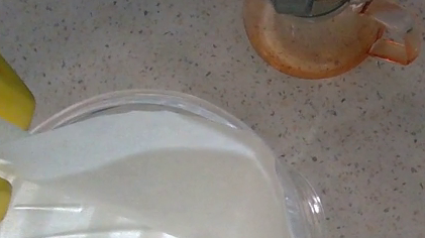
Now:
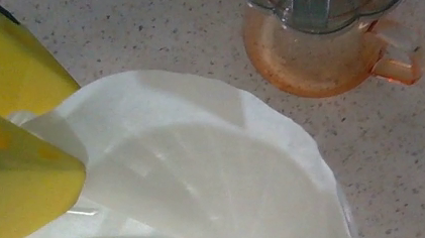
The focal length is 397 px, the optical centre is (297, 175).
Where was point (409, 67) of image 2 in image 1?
[404, 48]
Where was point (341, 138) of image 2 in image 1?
[341, 118]
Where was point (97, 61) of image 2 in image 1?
[105, 46]
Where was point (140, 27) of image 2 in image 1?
[145, 12]
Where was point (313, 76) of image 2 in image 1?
[313, 57]
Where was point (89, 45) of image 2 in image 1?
[97, 31]
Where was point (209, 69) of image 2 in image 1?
[212, 52]
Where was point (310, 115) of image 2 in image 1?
[310, 96]
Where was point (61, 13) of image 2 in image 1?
[70, 0]
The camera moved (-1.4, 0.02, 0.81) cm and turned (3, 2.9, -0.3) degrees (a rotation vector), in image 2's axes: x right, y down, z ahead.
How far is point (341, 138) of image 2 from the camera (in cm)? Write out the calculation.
Same point in image 1: (341, 118)
Lens distortion: small
With the camera's turn undone = (341, 118) rotated by (-3, -2.9, 0.3) degrees = (321, 139)
Shift in x = 321 − 341 = -20 px
Pixels from centre = 321 − 297 = 24 px
Depth = (focal length × move right − pixels from centre × move ahead) / shift = (397 × (-1.4) − 24 × 0.81) / (-20) = (-555.8 − 19.44) / (-20) = -575.24 / (-20) = 28.8 cm
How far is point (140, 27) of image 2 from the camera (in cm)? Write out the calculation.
Same point in image 1: (145, 12)
Lens distortion: small
With the camera's turn undone = (145, 12) rotated by (-3, -2.9, 0.3) degrees = (126, 32)
Shift in x = 126 − 140 = -14 px
Pixels from centre = 126 − 297 = -171 px
Depth = (focal length × move right − pixels from centre × move ahead) / shift = (397 × (-1.4) − (-171) × 0.81) / (-14) = (-555.8 − (-138.51)) / (-14) = -417.29 / (-14) = 29.8 cm
